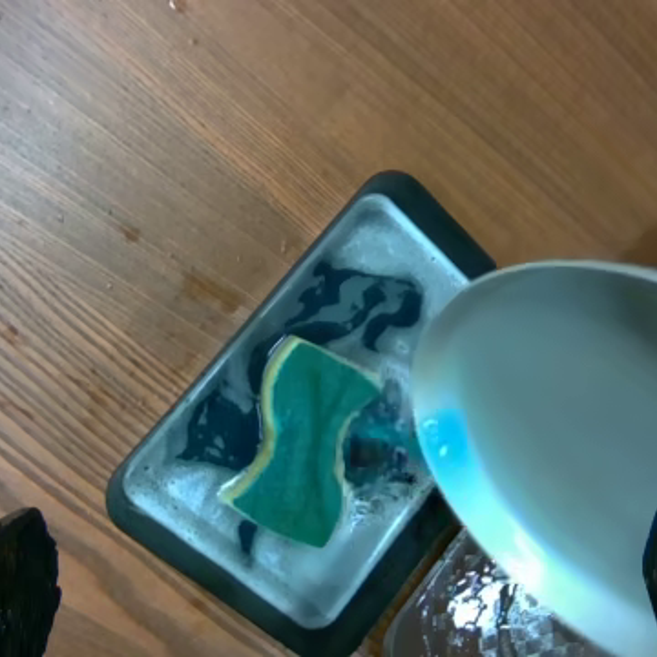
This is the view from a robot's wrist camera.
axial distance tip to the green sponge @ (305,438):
24.4 centimeters
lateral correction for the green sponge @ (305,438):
left
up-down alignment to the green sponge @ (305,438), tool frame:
down by 16.1 centimeters
